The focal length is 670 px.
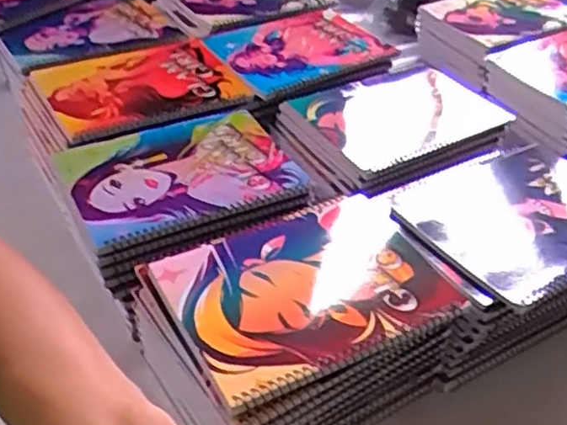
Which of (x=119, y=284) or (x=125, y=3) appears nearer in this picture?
(x=119, y=284)

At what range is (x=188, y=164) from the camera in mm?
618

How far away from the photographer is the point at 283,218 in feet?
1.876

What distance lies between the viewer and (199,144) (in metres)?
0.643

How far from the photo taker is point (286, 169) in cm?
61.9

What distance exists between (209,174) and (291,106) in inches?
5.65

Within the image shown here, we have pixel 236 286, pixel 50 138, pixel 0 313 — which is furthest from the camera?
pixel 50 138

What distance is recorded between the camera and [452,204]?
0.589m

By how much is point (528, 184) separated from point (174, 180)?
12.97 inches

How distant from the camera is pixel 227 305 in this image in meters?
0.491

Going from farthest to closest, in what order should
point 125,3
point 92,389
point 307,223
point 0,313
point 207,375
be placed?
point 125,3 > point 307,223 > point 207,375 > point 0,313 > point 92,389

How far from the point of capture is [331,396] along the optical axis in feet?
1.520

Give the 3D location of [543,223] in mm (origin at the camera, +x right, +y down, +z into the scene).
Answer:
(223, 9, 567)

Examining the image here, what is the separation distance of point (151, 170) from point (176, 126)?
0.073 metres

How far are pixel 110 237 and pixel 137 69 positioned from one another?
28.4 cm

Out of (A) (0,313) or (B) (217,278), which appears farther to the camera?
(B) (217,278)

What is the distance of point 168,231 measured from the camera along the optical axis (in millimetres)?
547

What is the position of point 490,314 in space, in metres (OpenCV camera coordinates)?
(0.158, 0.078, 0.507)

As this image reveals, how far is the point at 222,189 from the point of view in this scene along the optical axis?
0.595 m

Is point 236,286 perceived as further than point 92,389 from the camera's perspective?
Yes

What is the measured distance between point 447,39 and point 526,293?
0.482 meters

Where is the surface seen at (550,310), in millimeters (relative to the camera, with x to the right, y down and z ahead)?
(230, 84, 573)

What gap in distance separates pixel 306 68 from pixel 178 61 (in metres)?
0.146
